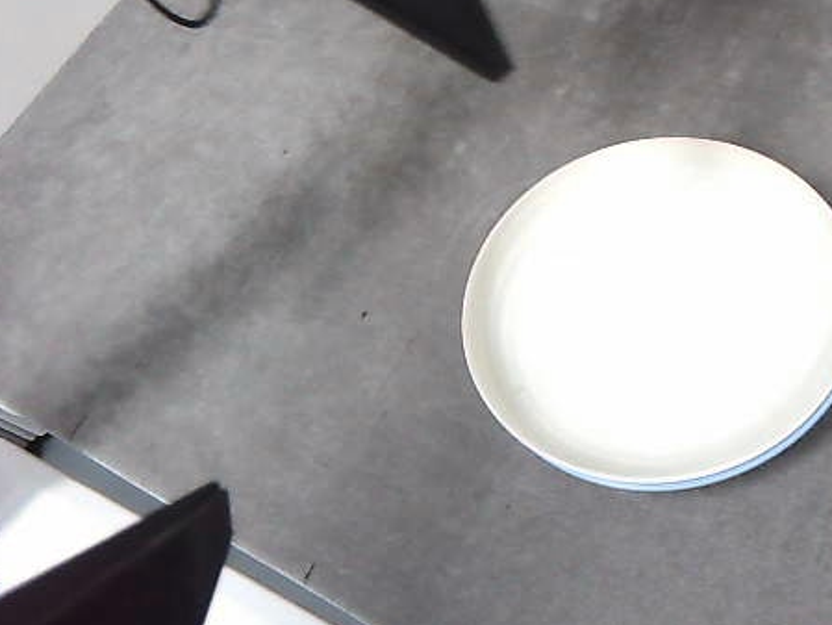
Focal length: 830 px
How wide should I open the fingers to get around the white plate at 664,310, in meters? Roughly 0.20 m
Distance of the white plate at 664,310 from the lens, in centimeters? Roughly 45 cm
